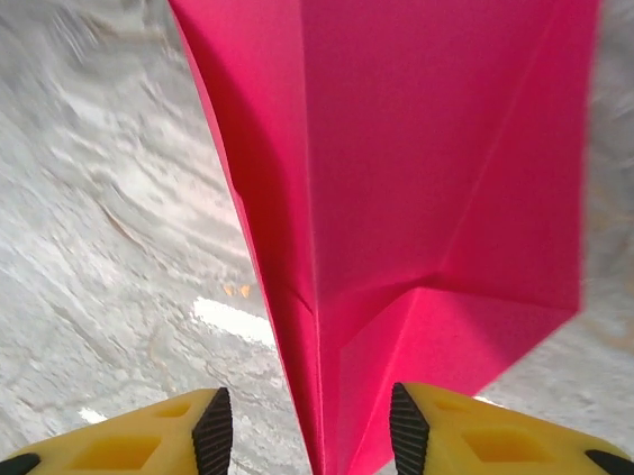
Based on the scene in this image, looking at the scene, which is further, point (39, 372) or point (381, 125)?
point (39, 372)

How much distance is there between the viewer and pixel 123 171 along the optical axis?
18.2 centimetres

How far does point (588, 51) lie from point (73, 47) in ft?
0.62

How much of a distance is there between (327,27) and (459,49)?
1.59 inches

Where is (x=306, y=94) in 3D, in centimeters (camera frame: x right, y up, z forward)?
(-0.3, 4.6, 14.2)

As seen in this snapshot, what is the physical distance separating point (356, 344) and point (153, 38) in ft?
0.46

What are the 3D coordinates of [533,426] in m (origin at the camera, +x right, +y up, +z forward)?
(0.035, -0.030, 0.071)

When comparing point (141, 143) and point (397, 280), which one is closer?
point (397, 280)

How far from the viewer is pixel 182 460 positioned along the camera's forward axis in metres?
0.06

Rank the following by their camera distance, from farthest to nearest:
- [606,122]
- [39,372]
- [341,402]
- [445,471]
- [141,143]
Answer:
1. [39,372]
2. [141,143]
3. [341,402]
4. [606,122]
5. [445,471]

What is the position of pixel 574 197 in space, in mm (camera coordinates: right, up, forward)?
(76, 12, 131)

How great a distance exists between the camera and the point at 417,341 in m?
0.15

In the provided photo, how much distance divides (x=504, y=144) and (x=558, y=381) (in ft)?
0.25

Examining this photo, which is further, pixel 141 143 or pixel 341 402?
pixel 141 143

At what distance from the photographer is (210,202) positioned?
0.560 ft

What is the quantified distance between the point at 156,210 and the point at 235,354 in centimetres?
6.7

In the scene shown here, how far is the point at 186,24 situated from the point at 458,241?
12.6 cm

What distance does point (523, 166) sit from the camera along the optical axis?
134 mm

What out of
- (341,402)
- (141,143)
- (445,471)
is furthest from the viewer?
(141,143)

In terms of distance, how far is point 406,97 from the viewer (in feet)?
0.44

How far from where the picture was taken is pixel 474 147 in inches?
5.41

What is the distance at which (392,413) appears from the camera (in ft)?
0.30

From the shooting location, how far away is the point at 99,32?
0.17 m
